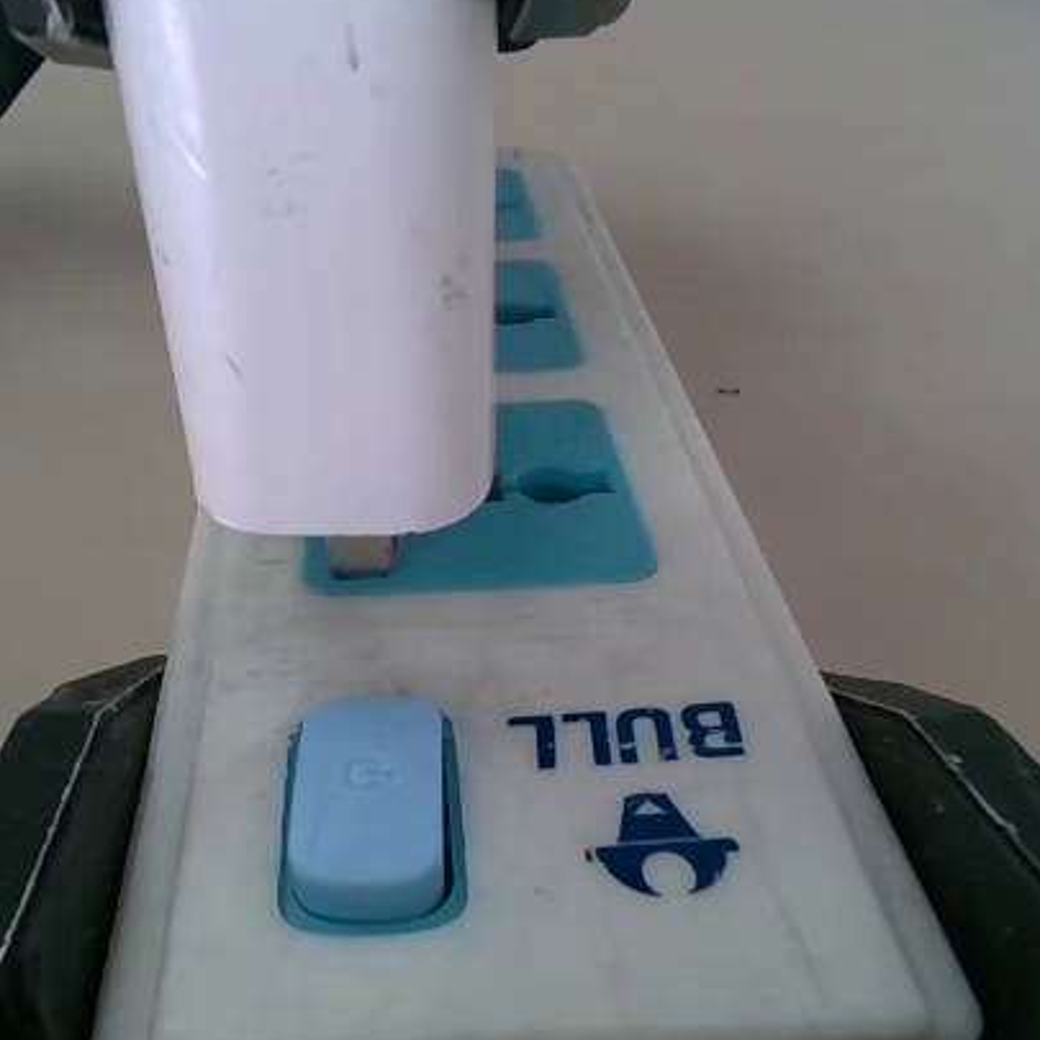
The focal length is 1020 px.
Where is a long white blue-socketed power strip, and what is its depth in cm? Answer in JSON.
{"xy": [620, 882], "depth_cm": 7.0}
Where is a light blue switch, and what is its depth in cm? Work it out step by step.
Location: (368, 766)
Edge pixels: (365, 697), (365, 920)
Size in pixels = 920 - 697 = 223 px
Real size ≈ 1.7 cm
Depth = focal length * real size / size in pixels = 1020 * 1.7 / 223 = 7.8 cm
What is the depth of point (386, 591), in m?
0.09
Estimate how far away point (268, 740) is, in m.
0.08
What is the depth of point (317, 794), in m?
0.07
